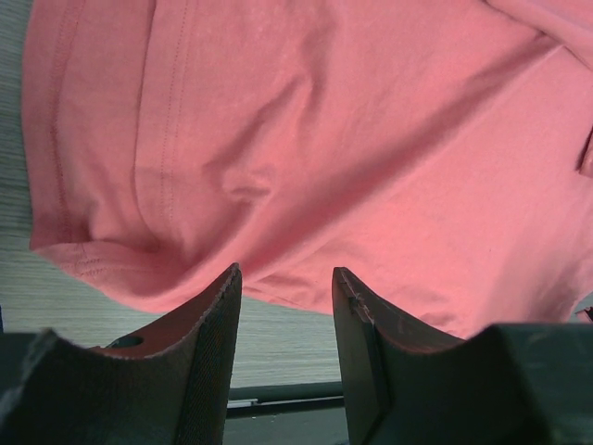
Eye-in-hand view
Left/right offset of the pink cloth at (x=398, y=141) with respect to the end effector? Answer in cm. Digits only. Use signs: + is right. +8.2
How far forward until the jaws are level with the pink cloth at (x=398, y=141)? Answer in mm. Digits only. 143
